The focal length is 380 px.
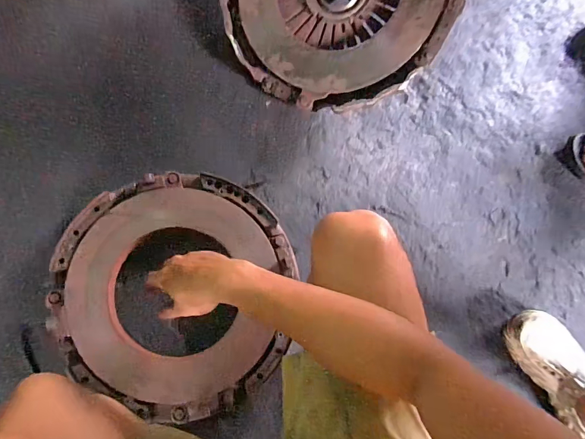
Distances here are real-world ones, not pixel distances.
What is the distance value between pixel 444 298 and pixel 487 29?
0.641 meters

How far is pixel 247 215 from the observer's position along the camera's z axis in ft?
2.458

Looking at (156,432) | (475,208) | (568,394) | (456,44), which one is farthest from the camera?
(456,44)

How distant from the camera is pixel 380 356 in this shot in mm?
369

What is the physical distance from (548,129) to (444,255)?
0.383 m

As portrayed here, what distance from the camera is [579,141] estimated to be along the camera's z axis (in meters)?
0.886

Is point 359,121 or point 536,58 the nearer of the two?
point 359,121

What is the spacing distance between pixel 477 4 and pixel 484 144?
347 mm

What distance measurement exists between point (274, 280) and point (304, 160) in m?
0.461

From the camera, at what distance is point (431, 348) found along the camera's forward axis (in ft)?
1.173

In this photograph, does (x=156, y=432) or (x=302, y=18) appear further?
(x=302, y=18)

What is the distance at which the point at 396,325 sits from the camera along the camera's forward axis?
369mm

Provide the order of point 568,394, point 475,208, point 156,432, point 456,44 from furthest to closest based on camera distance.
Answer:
point 456,44, point 475,208, point 568,394, point 156,432

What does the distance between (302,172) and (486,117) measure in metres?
0.438

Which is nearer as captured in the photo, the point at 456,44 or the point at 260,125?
the point at 260,125

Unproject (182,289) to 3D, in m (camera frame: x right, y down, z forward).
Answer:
(-0.128, 0.081, 0.423)

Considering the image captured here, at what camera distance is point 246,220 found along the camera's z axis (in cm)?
74.6

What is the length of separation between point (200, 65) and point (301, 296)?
0.654m

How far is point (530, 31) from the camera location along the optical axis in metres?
0.981

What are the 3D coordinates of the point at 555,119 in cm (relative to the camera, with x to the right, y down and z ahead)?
(58.6, -21.8, 91.8)

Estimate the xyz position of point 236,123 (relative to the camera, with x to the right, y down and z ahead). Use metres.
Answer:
(-0.125, -0.204, 0.835)

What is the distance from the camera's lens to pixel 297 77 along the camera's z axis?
79.4 centimetres

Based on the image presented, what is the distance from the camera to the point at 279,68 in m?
0.803
